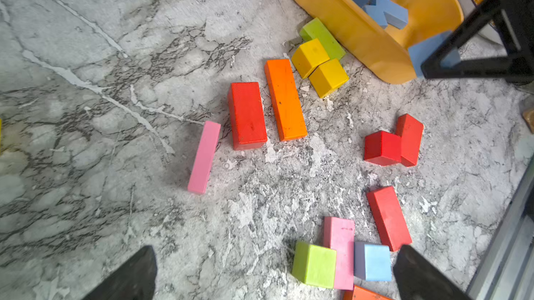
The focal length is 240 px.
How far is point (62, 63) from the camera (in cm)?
21.8
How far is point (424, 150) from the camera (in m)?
0.325
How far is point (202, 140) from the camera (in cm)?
21.1
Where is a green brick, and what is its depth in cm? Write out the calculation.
Pixel: (315, 258)
Endpoints: (293, 261), (335, 267)
Size in pixels = sqrt((335 - 293)^2 + (267 - 261)^2) = 42 px
Physical size ≈ 3.6 cm
Depth = focal length * physical size / size in pixels = 240 * 3.6 / 42 = 20.6 cm
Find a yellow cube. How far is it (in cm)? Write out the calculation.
Pixel: (311, 54)
Endpoints: (295, 66), (323, 47)
Size in pixels = sqrt((323 - 295)^2 + (66 - 47)^2) = 34 px
Physical size ≈ 3.8 cm
Depth = focal length * physical size / size in pixels = 240 * 3.8 / 34 = 26.8 cm
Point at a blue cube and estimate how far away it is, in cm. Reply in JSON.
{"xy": [371, 255], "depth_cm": 22.8}
